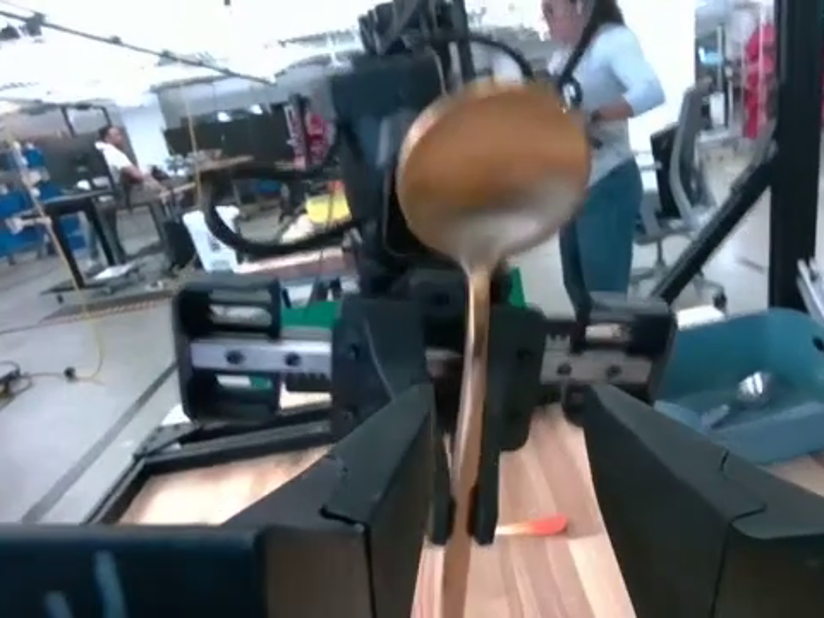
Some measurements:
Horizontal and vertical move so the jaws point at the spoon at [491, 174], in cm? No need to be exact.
left by 0 cm, up by 4 cm

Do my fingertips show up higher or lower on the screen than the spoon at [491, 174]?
lower

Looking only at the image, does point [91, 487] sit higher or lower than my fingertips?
lower

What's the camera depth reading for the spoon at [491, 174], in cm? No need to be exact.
about 13 cm

